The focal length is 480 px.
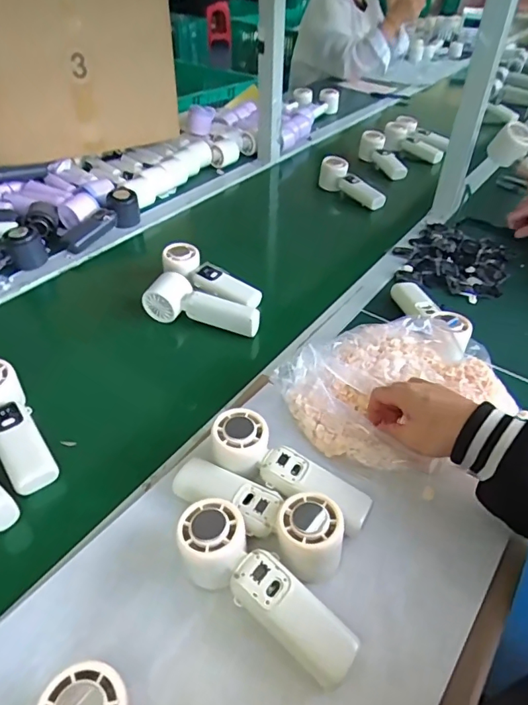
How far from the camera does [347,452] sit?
503 mm

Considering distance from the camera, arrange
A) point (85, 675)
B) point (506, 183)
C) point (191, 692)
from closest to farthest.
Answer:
1. point (85, 675)
2. point (191, 692)
3. point (506, 183)

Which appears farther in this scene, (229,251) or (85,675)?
(229,251)

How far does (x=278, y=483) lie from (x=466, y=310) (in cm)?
44.3

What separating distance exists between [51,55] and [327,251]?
0.951 metres

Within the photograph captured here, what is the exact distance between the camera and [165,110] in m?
1.071

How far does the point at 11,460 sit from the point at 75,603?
16.8cm

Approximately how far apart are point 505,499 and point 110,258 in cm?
74.3

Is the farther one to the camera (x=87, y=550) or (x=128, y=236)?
(x=128, y=236)

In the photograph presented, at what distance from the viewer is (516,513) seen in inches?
16.30

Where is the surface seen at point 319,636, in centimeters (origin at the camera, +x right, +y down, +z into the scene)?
(4.2, 21.4, 36.6)

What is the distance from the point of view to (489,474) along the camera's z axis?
0.427 meters

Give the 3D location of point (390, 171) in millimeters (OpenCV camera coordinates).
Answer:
(292, -418, 1124)

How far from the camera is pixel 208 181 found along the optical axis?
1.079 metres

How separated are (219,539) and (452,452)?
222mm

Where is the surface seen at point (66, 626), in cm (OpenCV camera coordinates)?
(-15.7, 21.7, 38.4)

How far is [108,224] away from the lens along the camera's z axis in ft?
2.797

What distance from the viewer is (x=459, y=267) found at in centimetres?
81.3

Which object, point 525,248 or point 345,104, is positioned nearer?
point 525,248

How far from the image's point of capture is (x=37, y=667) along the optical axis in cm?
36.6

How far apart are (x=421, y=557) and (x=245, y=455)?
0.184m

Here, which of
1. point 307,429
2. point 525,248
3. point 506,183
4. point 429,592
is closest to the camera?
point 429,592

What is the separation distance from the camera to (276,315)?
1.962m
